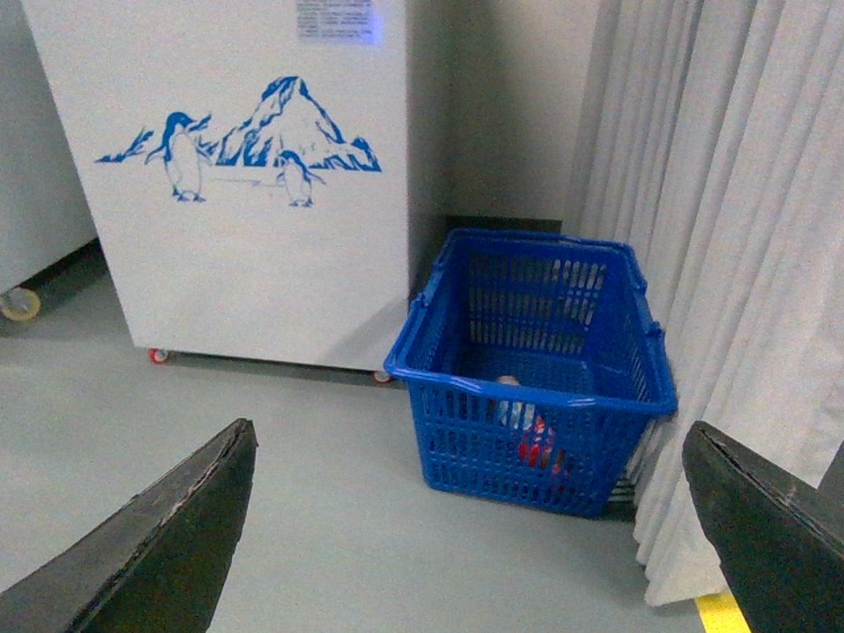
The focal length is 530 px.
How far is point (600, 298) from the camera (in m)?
0.942
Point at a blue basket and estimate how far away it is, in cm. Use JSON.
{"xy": [462, 455], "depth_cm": 72.5}
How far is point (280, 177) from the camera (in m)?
0.766
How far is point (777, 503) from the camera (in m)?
0.077
